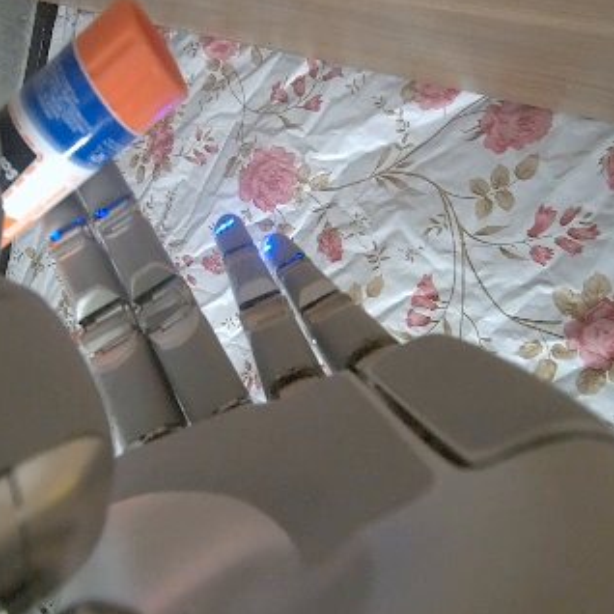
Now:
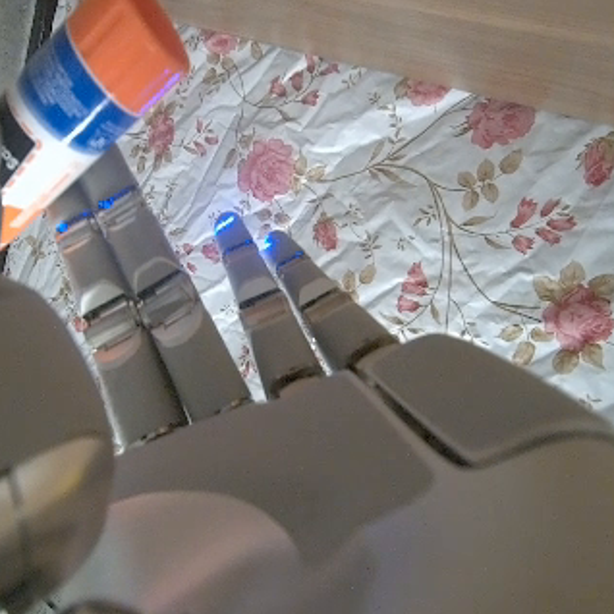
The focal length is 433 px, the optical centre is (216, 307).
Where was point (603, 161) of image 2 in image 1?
out of view
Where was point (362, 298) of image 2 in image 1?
[368, 311]
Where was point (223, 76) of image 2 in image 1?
[222, 82]
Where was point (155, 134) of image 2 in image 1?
[154, 143]
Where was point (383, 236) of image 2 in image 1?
[391, 247]
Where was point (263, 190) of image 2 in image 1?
[265, 199]
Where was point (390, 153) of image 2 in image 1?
[398, 159]
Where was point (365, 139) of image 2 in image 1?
[371, 146]
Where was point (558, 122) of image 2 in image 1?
[579, 124]
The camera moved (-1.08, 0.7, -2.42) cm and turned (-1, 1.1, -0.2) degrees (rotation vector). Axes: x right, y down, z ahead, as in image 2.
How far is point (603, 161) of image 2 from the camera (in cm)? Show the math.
In image 1: out of view, so can't triangulate
Depth ~ 42.6 cm
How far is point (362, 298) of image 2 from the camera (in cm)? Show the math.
In image 1: (368, 311)
Lens distortion: small
Corrected for the turn = (368, 311) rotated by (1, -1.1, 0.2) degrees = (359, 304)
Disparity in y = 304 - 298 = 6 px, too small to triangulate
Depth ~ 53.4 cm
